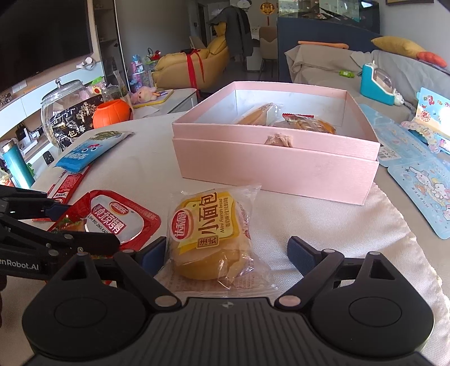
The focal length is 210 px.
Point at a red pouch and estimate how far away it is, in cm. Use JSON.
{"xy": [118, 217], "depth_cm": 17.5}
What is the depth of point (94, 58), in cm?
170.1
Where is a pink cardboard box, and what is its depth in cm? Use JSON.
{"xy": [281, 166], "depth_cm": 18.2}
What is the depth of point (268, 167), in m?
0.19
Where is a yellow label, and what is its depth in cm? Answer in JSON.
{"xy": [211, 236], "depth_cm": 12.4}
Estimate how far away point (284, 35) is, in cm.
136.7
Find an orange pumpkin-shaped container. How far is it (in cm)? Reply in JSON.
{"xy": [112, 113], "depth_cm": 58.8}
